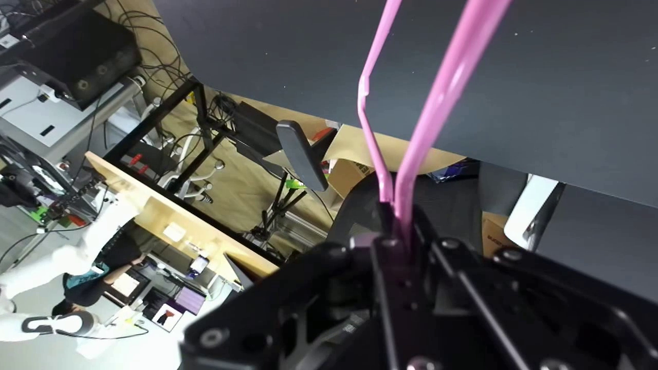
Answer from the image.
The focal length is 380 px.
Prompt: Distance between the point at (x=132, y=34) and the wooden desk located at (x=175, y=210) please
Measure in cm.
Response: 123.8

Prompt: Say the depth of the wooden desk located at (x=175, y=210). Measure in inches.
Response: 62.9

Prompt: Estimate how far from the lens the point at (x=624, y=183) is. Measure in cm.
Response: 47.9

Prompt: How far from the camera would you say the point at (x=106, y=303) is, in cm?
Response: 394.9

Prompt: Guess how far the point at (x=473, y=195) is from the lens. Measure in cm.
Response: 97.3

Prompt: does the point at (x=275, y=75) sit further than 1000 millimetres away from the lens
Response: no

